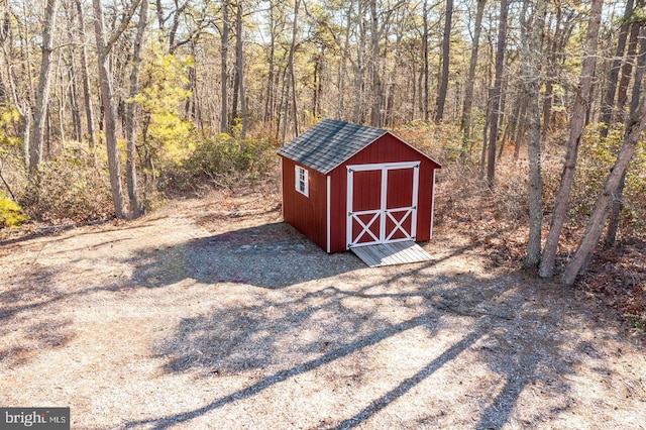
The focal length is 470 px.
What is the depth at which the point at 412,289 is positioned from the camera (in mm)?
9484

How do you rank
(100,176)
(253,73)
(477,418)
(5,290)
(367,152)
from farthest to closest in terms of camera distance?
(253,73) > (100,176) > (367,152) > (5,290) > (477,418)

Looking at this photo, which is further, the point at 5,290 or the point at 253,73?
the point at 253,73

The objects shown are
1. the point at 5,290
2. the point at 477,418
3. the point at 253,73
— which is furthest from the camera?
the point at 253,73

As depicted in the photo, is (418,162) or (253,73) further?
(253,73)

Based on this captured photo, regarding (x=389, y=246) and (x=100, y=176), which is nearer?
(x=389, y=246)

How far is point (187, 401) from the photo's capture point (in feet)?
19.5

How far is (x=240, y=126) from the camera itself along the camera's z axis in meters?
21.2

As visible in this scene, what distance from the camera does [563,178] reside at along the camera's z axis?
369 inches

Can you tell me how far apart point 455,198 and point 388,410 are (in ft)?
34.2

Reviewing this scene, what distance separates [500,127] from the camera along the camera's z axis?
985 inches

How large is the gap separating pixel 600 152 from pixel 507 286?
16.3ft

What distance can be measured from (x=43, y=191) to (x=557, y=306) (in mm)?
13686

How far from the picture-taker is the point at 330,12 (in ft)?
76.2

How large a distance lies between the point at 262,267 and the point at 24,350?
477 cm

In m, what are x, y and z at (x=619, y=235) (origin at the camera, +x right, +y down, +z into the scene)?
(7.21, 0.50, 11.44)

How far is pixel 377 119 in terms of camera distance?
1959cm

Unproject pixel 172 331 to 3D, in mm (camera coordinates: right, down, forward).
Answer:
(-2462, 1902, 7668)

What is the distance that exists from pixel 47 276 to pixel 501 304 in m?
9.00

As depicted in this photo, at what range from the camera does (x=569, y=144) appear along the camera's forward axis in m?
9.18

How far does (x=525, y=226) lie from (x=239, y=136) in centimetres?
1324

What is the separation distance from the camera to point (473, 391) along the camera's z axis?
6.27 m

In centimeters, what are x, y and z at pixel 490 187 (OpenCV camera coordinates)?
(554, -92, 1558)
